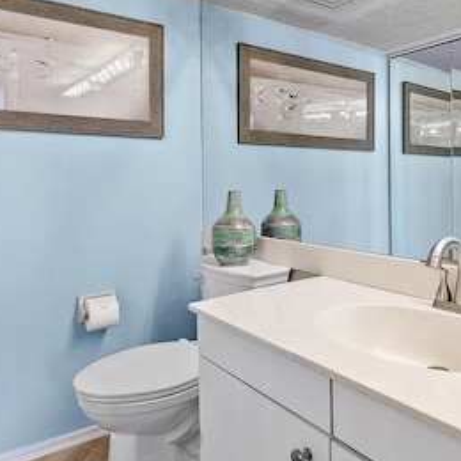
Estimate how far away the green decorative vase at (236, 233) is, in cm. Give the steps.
Endpoints: (233, 189), (233, 266)
Physical span ≈ 32.2 cm
Span in pixels = 266 − 189 = 77 px
Focal length ≈ 430 px
Depth = focal length × physical span / span in pixels = 430 × 32.2 / 77 = 179.8 cm
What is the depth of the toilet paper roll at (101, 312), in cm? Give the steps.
Endpoints: (101, 293), (101, 330)
Physical span ≈ 15.9 cm
Span in pixels = 330 − 293 = 37 px
Depth = focal length × physical span / span in pixels = 430 × 15.9 / 37 = 184.8 cm
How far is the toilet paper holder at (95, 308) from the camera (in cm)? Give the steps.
Endpoints: (76, 310), (119, 310)
Physical span ≈ 19.0 cm
Span in pixels = 119 − 76 = 43 px
Depth = focal length × physical span / span in pixels = 430 × 19.0 / 43 = 190.0 cm
